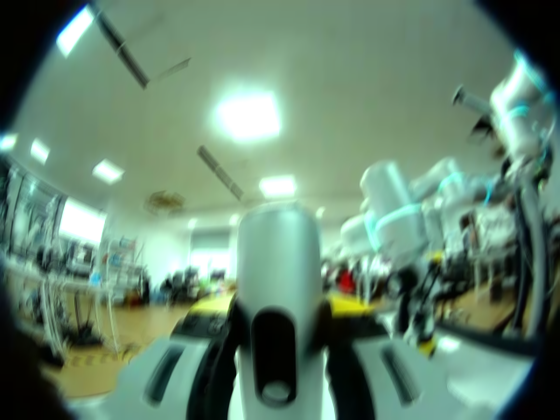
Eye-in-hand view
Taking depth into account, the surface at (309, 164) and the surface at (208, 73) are 2.1 m apart.
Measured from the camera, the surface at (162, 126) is 1.8 m away.
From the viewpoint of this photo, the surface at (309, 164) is 3.0 m away.
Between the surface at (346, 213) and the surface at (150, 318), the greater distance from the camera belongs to the surface at (346, 213).
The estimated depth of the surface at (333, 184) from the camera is 3.6 m.
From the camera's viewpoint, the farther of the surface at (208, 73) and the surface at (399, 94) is the surface at (399, 94).
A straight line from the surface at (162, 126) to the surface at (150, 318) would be 3.3 m long.
